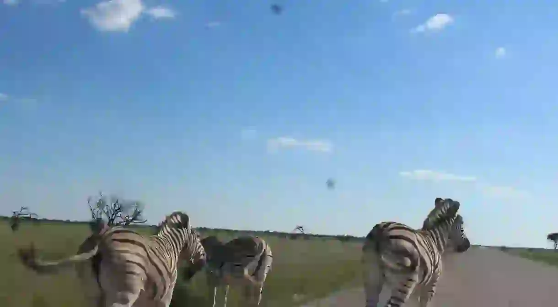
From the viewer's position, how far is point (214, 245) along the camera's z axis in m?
13.9

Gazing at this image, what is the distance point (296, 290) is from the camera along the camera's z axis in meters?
18.1

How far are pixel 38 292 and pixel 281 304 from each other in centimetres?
603

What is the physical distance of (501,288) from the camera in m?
20.2

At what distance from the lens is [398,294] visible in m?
8.68

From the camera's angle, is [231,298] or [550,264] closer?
[231,298]

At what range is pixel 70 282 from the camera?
16.9 metres

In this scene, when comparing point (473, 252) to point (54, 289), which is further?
point (473, 252)

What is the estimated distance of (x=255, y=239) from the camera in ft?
45.7

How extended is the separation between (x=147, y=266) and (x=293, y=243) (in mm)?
60123

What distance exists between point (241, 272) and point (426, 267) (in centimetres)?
527

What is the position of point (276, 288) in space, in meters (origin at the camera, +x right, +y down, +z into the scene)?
(-0.06, 4.24, 18.28)

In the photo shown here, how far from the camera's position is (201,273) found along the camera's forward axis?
851 inches

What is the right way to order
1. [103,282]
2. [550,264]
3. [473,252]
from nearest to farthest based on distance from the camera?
[103,282]
[550,264]
[473,252]

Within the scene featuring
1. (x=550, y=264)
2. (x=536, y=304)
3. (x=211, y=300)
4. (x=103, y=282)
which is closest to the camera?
(x=103, y=282)

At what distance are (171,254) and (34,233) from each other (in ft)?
118

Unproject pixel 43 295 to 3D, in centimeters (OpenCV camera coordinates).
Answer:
(-563, 340, 1392)

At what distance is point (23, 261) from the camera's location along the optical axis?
6348 millimetres

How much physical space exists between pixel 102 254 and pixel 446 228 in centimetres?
650

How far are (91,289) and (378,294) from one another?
4.30m

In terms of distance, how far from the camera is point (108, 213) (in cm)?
5034

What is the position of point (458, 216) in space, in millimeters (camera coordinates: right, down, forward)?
(3458, 1213, 11188)

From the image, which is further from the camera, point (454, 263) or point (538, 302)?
point (454, 263)
